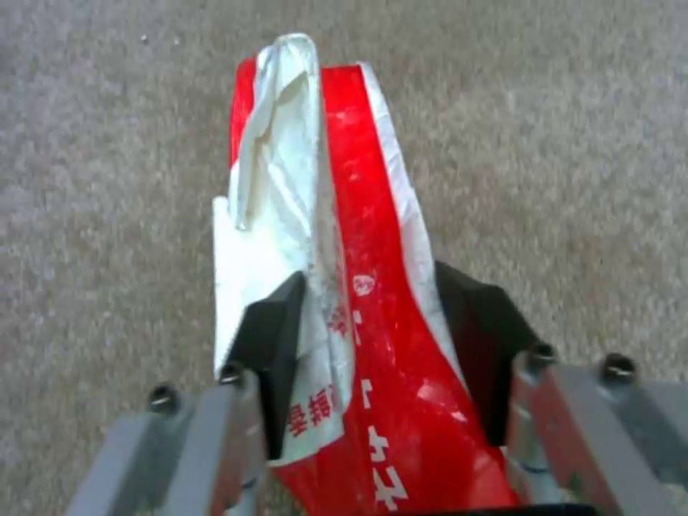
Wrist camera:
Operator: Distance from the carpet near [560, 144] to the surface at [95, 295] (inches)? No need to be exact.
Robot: 8 in
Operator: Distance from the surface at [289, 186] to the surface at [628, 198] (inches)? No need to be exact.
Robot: 6 in
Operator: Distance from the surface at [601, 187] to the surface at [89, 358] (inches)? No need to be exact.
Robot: 9 in
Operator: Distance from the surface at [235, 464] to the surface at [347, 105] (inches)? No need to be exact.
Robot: 5 in
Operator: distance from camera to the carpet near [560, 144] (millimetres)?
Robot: 172 mm
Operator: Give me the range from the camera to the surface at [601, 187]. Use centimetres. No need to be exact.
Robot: 16 cm
